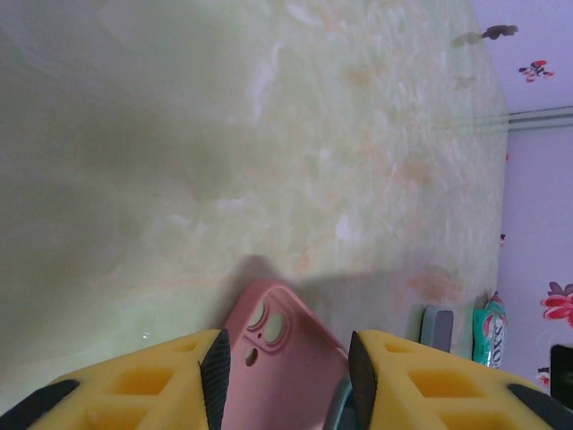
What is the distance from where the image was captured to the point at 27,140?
0.088 m

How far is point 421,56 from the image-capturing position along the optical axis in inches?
11.94

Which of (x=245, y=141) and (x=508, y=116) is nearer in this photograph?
(x=245, y=141)

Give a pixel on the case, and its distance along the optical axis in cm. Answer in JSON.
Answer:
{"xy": [277, 358], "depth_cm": 16.5}

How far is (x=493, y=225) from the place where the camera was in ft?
2.083

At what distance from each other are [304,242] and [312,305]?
0.037 m

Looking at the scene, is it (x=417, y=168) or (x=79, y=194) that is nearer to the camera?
(x=79, y=194)

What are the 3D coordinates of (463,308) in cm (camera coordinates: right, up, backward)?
(24.0, -12.7, -47.4)

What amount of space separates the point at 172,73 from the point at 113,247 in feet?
0.199

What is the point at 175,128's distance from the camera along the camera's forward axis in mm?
121

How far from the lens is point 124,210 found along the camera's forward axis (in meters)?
0.108

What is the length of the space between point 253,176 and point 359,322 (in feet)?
0.449

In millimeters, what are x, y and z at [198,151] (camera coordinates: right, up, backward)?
(-32, 23, -128)

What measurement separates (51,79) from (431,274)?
0.347m

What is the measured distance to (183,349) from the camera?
0.076 meters

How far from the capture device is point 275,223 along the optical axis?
0.537 ft

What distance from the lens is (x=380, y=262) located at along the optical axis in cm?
25.7

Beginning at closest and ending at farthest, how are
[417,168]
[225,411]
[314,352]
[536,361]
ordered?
1. [225,411]
2. [314,352]
3. [417,168]
4. [536,361]
